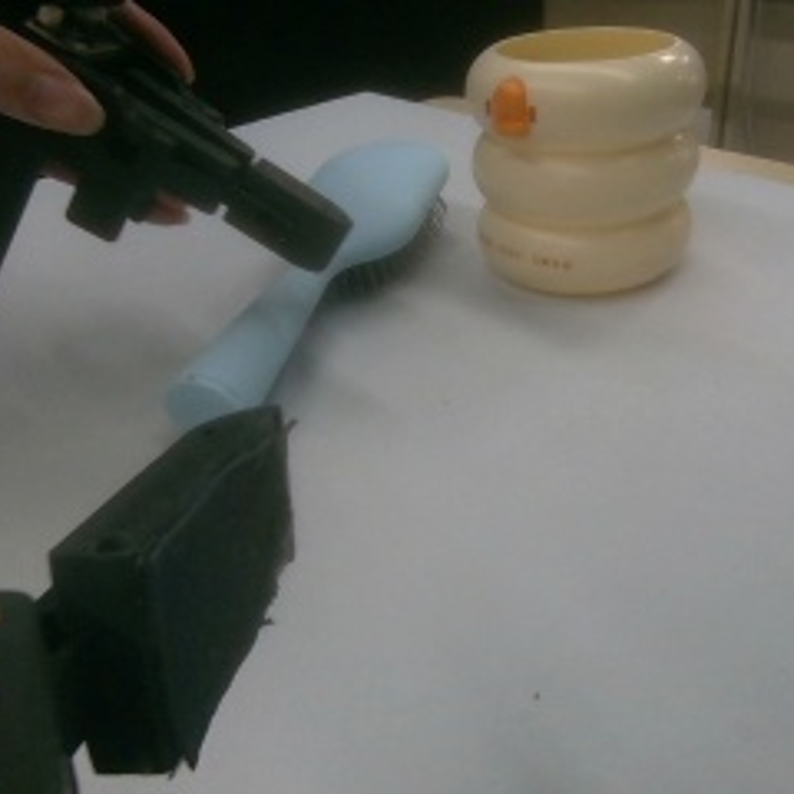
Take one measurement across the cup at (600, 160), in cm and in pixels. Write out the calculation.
True span ≈ 9.7 cm
Endpoints: (474, 160), (696, 160)
Span in the image = 696 - 474 = 222 px
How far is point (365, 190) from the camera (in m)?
0.349
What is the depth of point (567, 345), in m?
0.302
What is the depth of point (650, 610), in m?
0.190
